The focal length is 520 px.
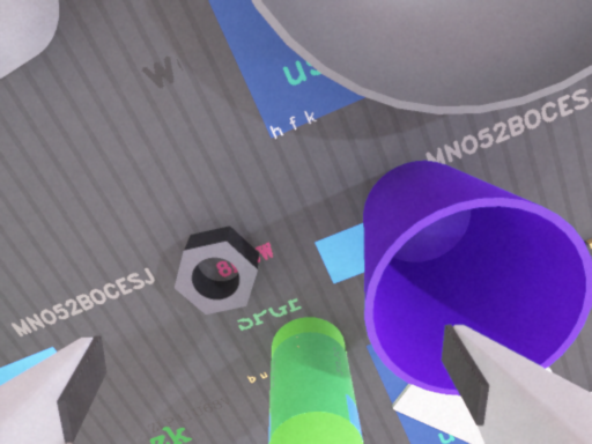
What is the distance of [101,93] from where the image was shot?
9.78 inches

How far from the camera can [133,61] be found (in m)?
0.24

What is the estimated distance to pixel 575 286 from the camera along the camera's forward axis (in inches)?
7.71

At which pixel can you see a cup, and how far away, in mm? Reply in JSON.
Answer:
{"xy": [466, 272], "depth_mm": 262}

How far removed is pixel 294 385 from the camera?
248 mm

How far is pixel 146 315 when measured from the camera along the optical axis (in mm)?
296

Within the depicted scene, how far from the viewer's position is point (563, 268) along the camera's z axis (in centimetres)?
20.1

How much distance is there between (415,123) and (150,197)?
14.0 centimetres

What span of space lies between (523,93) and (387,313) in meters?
0.11

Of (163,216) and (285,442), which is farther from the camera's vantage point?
(163,216)

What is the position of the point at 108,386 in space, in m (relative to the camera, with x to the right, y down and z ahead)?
(-0.115, 0.100, 0.315)

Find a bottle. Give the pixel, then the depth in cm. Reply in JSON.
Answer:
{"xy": [311, 386], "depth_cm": 24.4}

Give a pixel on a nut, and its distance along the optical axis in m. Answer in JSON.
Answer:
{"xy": [209, 288], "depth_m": 0.279}

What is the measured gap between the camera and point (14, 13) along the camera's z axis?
0.18 metres

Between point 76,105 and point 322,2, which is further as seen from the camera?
point 76,105

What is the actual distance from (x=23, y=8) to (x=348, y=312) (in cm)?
21.4

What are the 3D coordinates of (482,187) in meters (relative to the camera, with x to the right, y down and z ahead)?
(0.070, -0.013, 0.193)

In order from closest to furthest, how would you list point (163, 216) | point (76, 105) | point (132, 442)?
point (76, 105), point (163, 216), point (132, 442)

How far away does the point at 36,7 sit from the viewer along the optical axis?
201 millimetres

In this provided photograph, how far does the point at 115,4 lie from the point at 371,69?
0.12 meters
